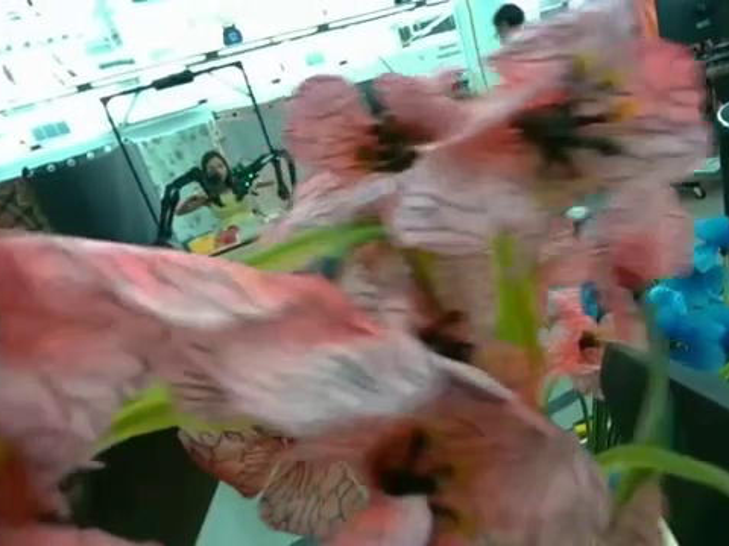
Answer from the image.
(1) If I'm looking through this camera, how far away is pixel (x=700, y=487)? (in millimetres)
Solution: ~75 millimetres
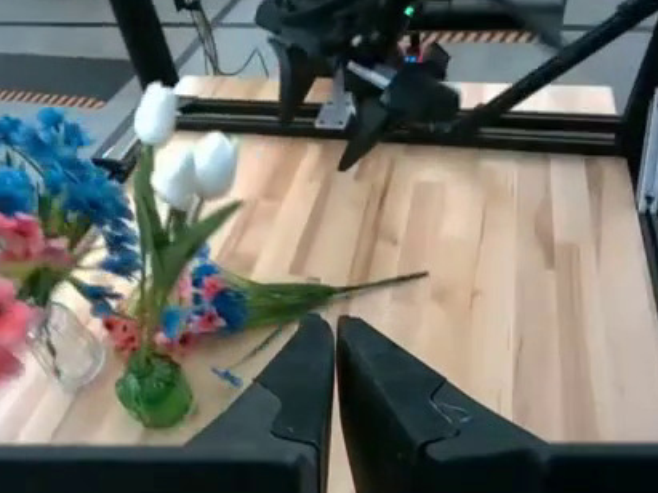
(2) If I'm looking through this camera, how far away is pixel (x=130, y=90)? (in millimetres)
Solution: ~2694 millimetres
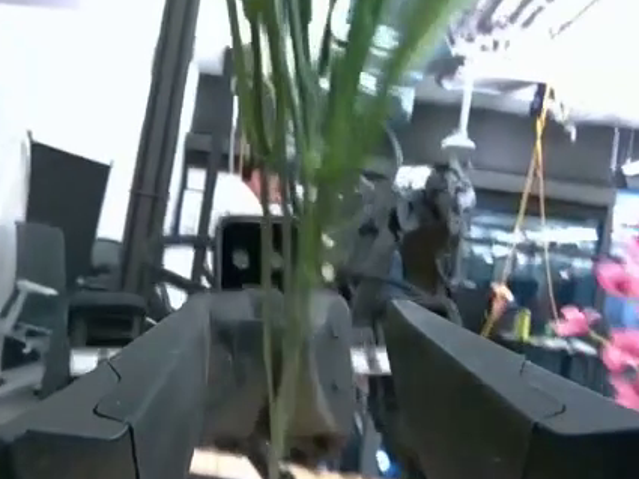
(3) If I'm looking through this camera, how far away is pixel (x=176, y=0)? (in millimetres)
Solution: ~592 millimetres
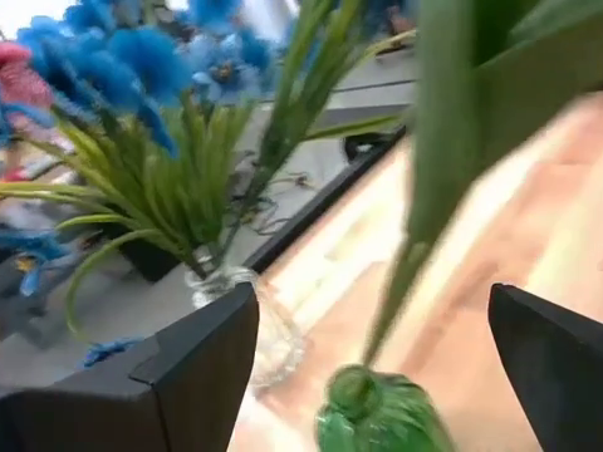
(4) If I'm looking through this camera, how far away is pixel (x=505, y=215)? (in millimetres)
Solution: ~358 millimetres
